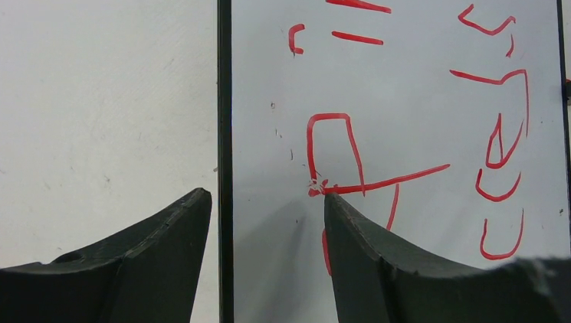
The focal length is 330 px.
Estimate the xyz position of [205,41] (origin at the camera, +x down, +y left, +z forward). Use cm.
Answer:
(-12.5, 8.4, 34.3)

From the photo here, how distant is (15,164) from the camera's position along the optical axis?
0.366 m

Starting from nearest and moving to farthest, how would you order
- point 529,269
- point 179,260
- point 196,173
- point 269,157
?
point 529,269 < point 179,260 < point 269,157 < point 196,173

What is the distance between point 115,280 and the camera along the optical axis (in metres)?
0.064

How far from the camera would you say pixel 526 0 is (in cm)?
27.9

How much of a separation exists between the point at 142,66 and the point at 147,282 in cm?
32.2

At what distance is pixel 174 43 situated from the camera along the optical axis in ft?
1.136

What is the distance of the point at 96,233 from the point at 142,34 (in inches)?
8.75

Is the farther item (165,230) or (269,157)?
(269,157)

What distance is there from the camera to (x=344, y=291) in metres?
0.103

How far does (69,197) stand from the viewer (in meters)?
0.358

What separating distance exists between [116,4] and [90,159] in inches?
6.76

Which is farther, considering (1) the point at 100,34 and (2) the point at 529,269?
(1) the point at 100,34

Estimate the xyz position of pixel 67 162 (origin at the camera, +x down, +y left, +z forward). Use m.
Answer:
(0.001, 0.243, 0.359)

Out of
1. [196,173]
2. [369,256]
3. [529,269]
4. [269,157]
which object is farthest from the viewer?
[196,173]

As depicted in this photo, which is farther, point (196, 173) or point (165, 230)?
point (196, 173)

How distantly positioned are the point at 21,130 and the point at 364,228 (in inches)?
16.69

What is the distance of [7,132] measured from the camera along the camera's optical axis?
0.368m

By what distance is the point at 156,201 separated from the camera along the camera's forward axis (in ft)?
1.140

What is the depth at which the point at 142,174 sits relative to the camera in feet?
1.146

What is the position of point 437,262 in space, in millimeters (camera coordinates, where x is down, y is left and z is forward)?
(23, -35, 77)

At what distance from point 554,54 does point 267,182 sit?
29.3 centimetres

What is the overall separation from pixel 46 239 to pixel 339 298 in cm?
38.5
